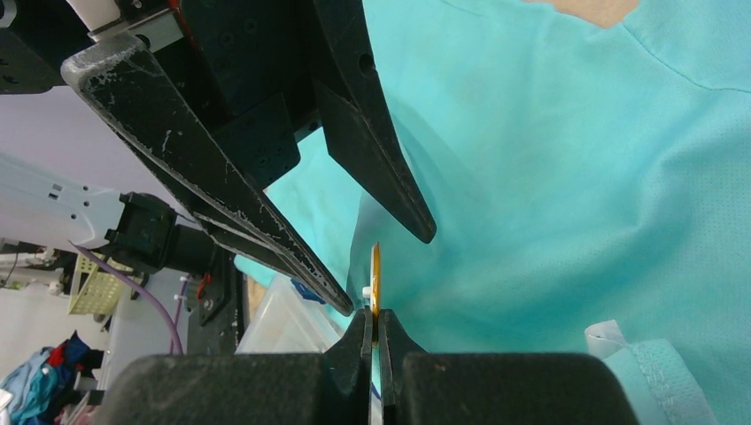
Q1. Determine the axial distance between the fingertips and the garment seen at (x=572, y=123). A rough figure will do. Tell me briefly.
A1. Looks like 117 millimetres.

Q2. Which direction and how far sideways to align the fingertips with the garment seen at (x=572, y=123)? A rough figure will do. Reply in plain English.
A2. Roughly 115 millimetres to the right for the garment seen at (x=572, y=123).

